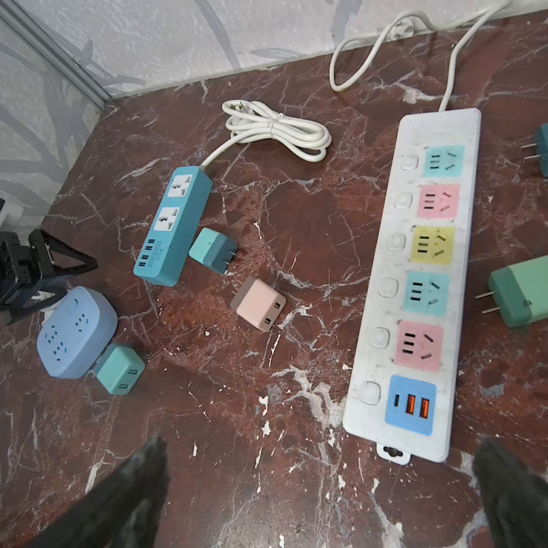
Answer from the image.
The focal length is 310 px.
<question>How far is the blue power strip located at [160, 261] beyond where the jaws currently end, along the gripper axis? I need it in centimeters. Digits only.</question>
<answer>29.9</answer>
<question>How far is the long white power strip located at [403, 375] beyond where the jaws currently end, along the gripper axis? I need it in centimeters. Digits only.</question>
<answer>12.2</answer>
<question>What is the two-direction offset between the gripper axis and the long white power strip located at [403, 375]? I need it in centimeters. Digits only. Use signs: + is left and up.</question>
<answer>[-7.0, -8.8]</answer>
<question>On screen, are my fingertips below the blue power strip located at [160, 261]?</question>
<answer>yes</answer>
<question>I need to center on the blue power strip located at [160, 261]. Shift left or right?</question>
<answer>left</answer>
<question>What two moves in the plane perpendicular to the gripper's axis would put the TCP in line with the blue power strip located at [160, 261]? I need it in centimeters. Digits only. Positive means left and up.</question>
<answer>[19.5, -7.4]</answer>
